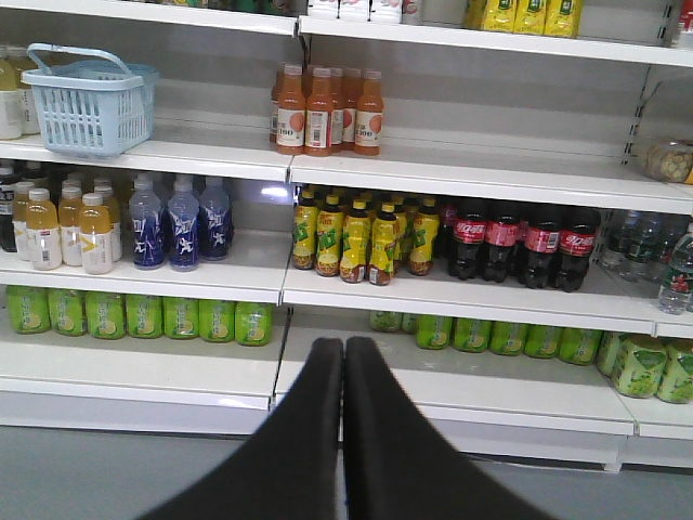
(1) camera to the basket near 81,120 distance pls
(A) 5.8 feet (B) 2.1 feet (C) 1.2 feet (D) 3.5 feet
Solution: D
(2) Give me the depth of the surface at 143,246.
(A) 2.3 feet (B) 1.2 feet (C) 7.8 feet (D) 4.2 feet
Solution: D
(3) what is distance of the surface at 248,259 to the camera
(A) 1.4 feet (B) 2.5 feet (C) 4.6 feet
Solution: C
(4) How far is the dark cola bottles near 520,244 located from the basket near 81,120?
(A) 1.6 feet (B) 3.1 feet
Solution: B
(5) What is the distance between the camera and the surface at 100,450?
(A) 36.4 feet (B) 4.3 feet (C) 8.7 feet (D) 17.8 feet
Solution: B
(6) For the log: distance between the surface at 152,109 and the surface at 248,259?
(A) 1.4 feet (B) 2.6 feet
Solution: A
